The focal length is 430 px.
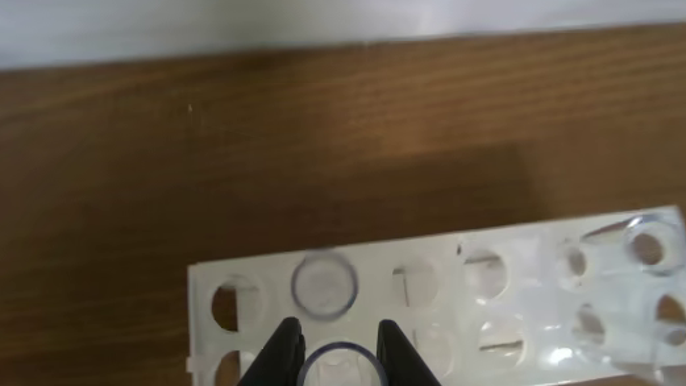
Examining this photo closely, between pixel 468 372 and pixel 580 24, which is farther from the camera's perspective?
pixel 580 24

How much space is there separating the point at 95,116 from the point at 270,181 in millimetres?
116

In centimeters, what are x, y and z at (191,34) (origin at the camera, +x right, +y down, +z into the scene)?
(-9.5, -9.9, 26.3)

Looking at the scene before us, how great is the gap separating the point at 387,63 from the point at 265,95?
81mm

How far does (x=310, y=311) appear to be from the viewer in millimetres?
143

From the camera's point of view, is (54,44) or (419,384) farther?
(54,44)

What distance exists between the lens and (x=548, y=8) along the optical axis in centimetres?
26.7

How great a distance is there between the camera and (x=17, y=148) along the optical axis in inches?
9.79

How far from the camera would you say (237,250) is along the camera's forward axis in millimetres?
237

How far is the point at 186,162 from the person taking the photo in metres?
0.250

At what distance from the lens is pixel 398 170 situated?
253mm

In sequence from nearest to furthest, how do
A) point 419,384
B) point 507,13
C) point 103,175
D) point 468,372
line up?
point 419,384
point 468,372
point 103,175
point 507,13

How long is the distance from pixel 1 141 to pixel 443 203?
0.866 ft

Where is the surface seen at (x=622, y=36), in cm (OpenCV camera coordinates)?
(19.1, -10.7, 29.0)

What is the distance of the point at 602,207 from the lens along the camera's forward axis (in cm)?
25.4

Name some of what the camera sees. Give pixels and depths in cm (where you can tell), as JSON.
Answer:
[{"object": "test tube", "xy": [341, 385]}, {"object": "white backdrop", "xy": [320, 1], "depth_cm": 24.7}]

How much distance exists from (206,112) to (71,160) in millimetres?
83

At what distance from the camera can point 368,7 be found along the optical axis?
0.821ft
